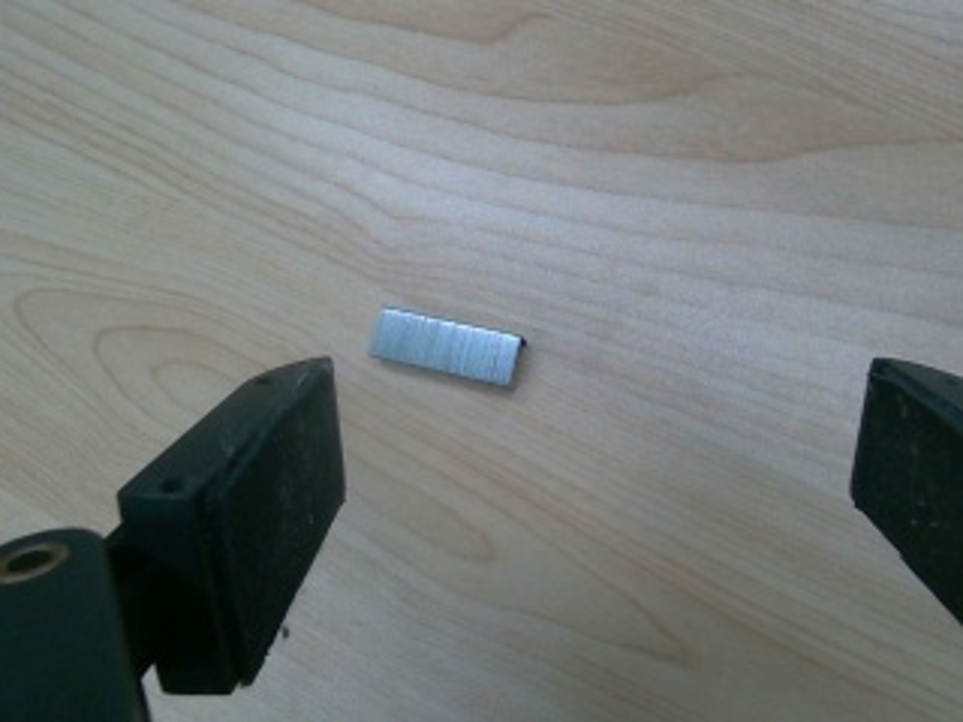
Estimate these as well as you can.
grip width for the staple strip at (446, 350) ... 11 millimetres
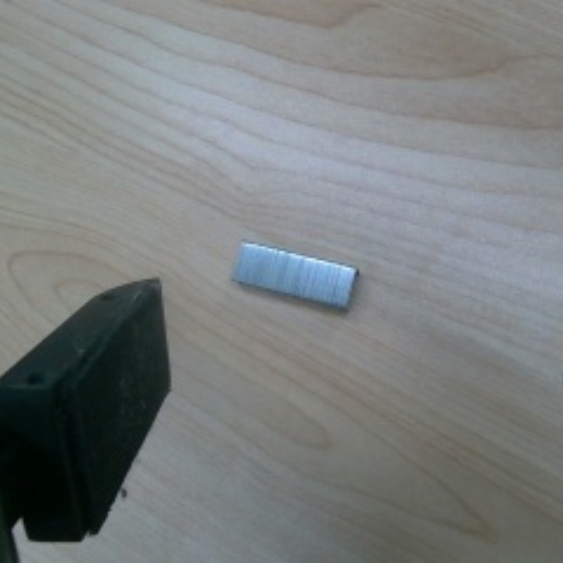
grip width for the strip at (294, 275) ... 12 millimetres
